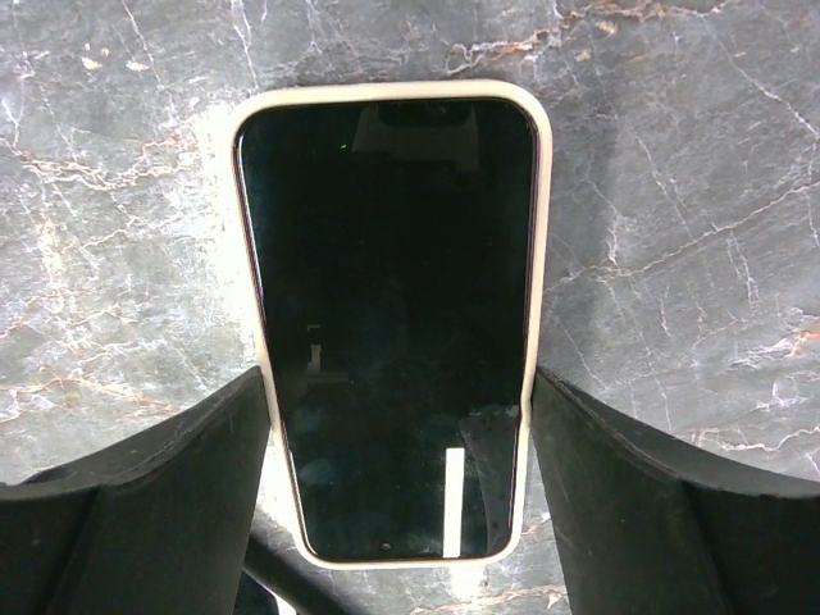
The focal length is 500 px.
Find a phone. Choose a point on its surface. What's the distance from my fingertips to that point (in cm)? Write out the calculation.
Where the fingertips would meet: at (401, 378), depth ≈ 14.9 cm
Phone: at (391, 295), depth ≈ 13.2 cm
Ahead = object depth - fingertip depth = 13.2 - 14.9 = -1.7 cm
Right of the fingertips ≈ -0.2 cm
Down from the fingertips ≈ -2.4 cm
Distance = √(ahead² + right² + down²) = √((-1.7)² + (-0.2)² + (-2.4)²) = 2.9 cm
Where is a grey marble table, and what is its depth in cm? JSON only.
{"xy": [115, 194], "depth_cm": 12.9}
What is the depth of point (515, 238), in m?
0.126
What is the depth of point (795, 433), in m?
0.161
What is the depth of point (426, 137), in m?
0.116
